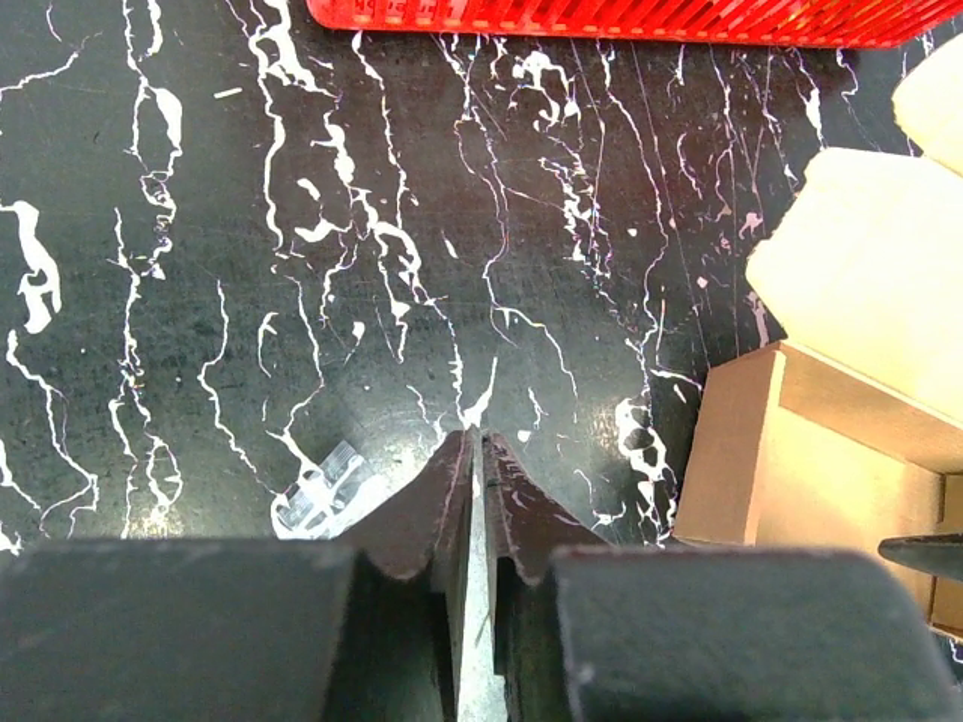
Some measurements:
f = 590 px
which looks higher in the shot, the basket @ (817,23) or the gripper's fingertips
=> the basket @ (817,23)
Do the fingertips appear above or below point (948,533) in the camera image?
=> above
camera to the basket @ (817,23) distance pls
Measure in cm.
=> roughly 33.5 centimetres
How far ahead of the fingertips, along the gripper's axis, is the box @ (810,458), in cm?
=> roughly 9.1 centimetres
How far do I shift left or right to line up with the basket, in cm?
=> 19.3 centimetres right
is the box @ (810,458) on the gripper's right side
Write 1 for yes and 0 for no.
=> 1
